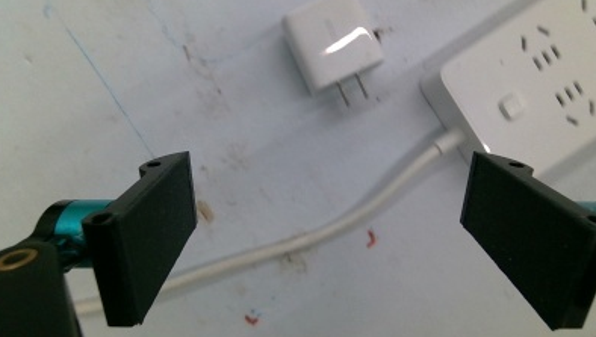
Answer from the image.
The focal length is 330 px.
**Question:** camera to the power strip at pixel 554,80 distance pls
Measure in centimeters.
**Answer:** 19.0 cm.

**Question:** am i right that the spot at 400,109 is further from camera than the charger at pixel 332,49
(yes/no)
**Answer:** Yes.

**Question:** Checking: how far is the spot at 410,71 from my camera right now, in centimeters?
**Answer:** 21.7 cm.

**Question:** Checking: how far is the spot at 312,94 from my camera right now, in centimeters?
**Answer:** 21.7 cm.

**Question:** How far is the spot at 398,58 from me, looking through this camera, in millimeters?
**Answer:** 217 mm.

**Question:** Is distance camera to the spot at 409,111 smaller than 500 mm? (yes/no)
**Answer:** Yes.

